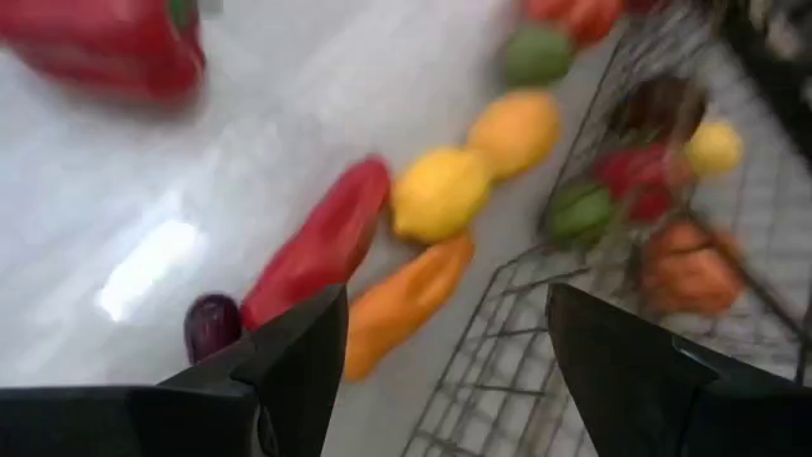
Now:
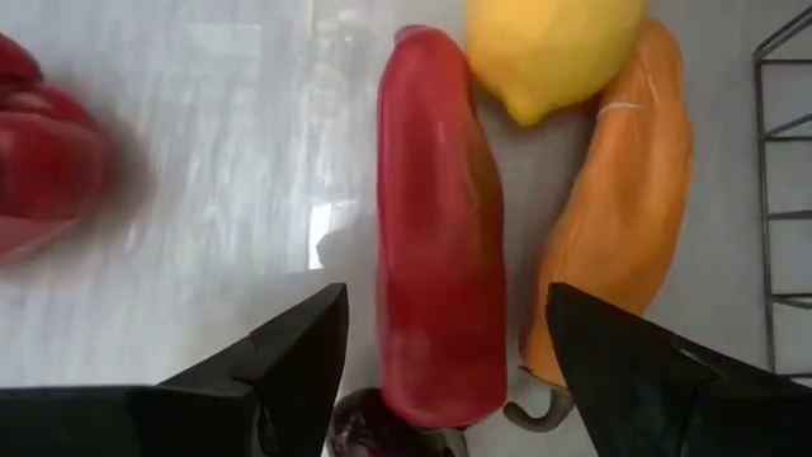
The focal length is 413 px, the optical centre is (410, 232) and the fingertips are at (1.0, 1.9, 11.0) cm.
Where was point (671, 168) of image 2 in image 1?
[438, 294]
